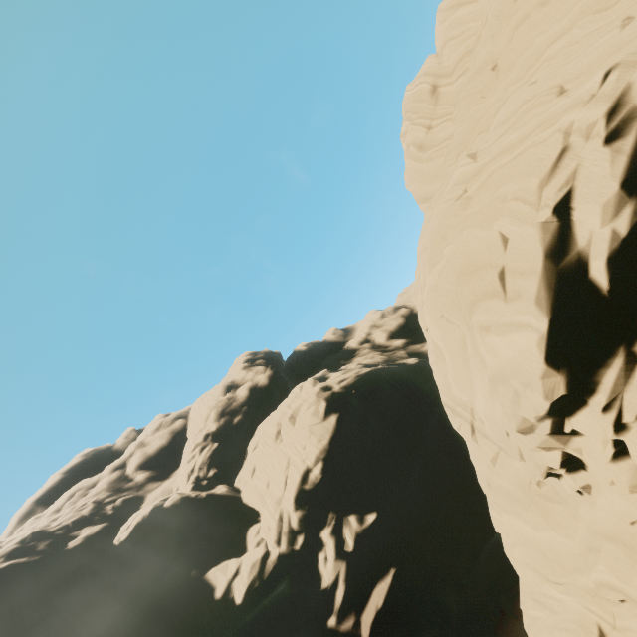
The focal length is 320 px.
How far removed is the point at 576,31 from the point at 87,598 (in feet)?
250

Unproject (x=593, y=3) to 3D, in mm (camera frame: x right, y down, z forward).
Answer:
(10754, -12309, 12445)

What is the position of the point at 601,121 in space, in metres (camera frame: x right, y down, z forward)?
(8.36, -5.81, 9.41)

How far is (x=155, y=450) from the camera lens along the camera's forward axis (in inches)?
2987

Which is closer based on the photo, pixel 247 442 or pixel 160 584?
pixel 160 584

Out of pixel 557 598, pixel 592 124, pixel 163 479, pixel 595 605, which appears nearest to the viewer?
pixel 592 124

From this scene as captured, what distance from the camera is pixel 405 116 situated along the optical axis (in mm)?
25328

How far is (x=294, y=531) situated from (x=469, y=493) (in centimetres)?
2464

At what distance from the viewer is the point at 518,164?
11.2 m

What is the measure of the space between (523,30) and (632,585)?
83.2 ft

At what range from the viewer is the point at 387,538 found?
40750 millimetres

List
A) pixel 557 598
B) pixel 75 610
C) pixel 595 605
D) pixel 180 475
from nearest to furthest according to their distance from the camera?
pixel 595 605, pixel 557 598, pixel 75 610, pixel 180 475

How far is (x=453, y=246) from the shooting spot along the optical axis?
44.9ft

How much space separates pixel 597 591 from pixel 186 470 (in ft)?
207

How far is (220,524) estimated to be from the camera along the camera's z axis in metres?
52.5

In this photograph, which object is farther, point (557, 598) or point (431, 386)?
point (431, 386)

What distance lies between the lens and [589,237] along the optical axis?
10172 millimetres

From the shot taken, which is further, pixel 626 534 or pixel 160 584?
pixel 160 584

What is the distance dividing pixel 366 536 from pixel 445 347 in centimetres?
3565

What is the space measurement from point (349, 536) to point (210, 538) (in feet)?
81.9

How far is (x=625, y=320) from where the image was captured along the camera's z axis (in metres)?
10.1

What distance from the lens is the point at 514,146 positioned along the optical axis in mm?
12008

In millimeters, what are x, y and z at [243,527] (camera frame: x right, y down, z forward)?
(-11767, 32653, 49875)
